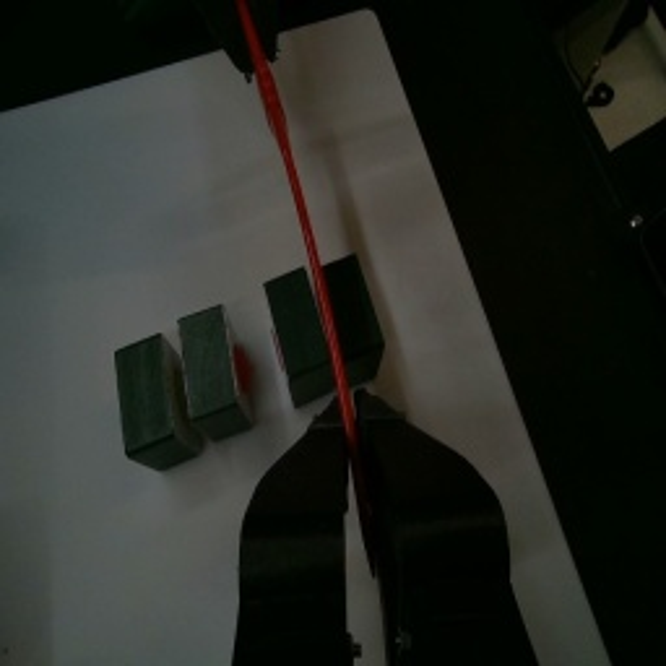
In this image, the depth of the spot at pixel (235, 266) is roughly 7.5 inches.
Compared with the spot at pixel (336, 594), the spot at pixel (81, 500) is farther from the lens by 3.6 inches.
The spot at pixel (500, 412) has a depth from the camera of 6.5 inches.
